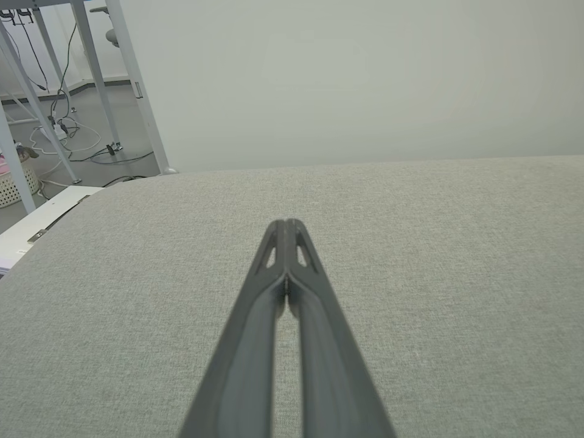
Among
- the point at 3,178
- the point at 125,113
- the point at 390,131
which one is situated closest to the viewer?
the point at 390,131

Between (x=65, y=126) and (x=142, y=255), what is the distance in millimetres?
2211

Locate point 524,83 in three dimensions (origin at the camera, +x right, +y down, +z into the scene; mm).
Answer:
(465, -272, 590)

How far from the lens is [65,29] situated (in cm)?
224.4

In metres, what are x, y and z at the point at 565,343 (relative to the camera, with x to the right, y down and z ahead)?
(0.204, 0.093, 0.225)

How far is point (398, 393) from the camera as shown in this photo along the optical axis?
206 millimetres

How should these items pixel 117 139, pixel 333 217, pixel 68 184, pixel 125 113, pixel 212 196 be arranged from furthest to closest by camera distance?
pixel 125 113
pixel 117 139
pixel 68 184
pixel 212 196
pixel 333 217

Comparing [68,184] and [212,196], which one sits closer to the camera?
[212,196]

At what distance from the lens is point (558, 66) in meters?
0.570

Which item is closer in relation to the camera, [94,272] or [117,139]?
[94,272]

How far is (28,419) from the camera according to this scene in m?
0.197

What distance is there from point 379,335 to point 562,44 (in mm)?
684

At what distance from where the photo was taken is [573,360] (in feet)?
0.705

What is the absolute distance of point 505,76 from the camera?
585mm

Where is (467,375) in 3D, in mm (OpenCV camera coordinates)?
(122, 109, 213)

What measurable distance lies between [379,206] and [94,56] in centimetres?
151.6

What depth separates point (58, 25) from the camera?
2207 millimetres

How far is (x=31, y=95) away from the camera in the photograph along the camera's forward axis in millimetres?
1051

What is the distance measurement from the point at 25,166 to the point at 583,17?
176.7 centimetres

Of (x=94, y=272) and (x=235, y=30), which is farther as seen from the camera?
(x=235, y=30)

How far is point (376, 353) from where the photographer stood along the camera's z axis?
0.226 meters

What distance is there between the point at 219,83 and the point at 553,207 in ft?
1.964

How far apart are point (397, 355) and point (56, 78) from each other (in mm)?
3024
